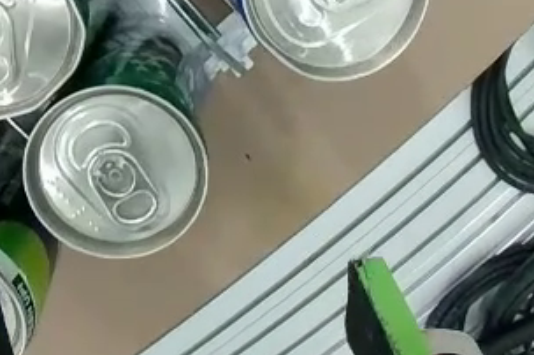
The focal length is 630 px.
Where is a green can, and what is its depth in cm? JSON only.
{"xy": [116, 159], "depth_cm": 17.1}
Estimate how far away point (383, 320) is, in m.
0.115
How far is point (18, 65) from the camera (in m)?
0.164
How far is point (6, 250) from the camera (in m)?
0.181
